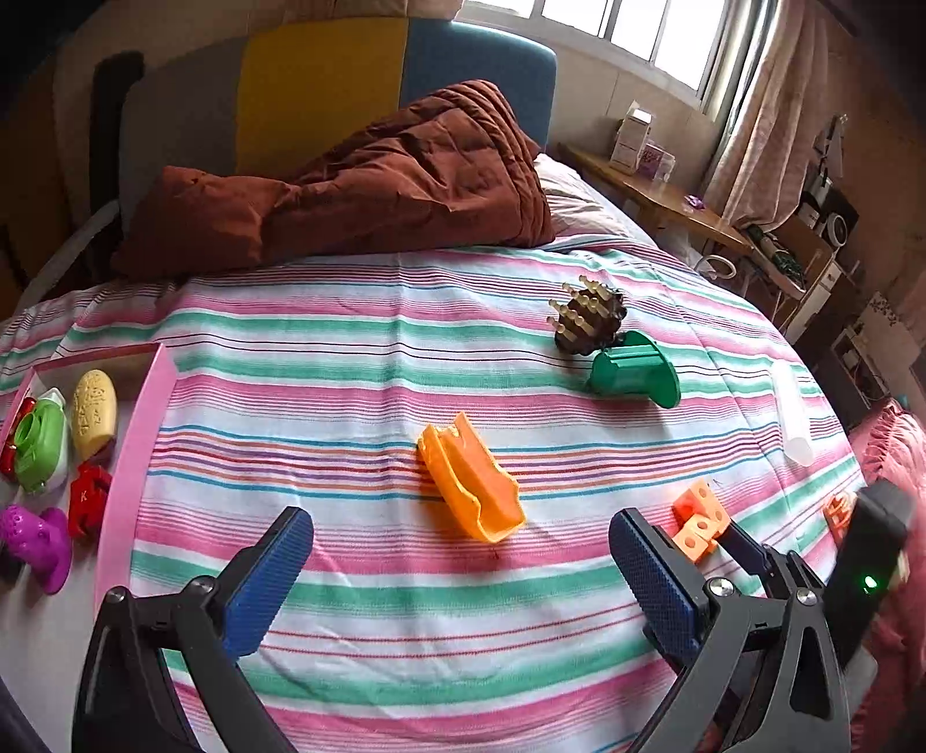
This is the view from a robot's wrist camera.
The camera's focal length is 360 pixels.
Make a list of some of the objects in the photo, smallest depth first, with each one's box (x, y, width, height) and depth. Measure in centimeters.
- orange plastic toy: [417, 412, 109, 131], 16.8 cm
- green toy: [587, 330, 94, 78], 22.9 cm
- brown spiky toy: [547, 275, 80, 81], 24.6 cm
- brown blanket: [112, 81, 442, 199], 33.3 cm
- white box: [610, 101, 43, 72], 69.0 cm
- pink box: [637, 142, 29, 38], 82.8 cm

